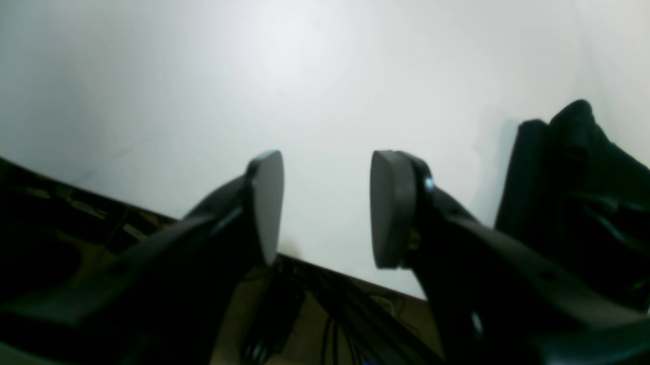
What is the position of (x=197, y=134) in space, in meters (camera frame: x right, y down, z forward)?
(-0.086, -0.033, 0.178)

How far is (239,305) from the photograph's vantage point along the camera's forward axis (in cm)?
103.3

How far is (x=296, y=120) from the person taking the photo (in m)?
0.198

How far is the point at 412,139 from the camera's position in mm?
229

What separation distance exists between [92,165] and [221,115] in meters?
0.079

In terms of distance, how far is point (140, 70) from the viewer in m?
0.167

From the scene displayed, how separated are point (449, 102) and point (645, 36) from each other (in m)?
0.326

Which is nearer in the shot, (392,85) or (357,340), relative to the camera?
(392,85)

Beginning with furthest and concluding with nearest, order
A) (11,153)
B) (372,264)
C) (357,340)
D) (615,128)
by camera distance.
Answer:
(357,340) → (615,128) → (372,264) → (11,153)

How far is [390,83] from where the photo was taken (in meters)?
0.221

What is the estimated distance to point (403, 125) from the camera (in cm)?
22.7

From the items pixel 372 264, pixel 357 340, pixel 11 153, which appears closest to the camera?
pixel 11 153

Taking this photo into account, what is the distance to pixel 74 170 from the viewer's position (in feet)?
0.517

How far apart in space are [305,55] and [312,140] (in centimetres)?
6.2

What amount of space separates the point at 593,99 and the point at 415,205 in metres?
0.362

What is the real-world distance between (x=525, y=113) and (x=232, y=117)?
0.272 m

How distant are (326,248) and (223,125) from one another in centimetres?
11.3

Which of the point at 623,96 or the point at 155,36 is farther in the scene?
the point at 623,96

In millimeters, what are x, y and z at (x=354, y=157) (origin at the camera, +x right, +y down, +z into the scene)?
(18, -22, 213)

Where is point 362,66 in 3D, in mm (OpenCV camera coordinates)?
(25, -92, 213)

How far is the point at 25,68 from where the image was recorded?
0.150 metres

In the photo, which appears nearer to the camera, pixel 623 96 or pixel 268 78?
pixel 268 78

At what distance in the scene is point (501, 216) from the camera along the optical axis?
0.861ft
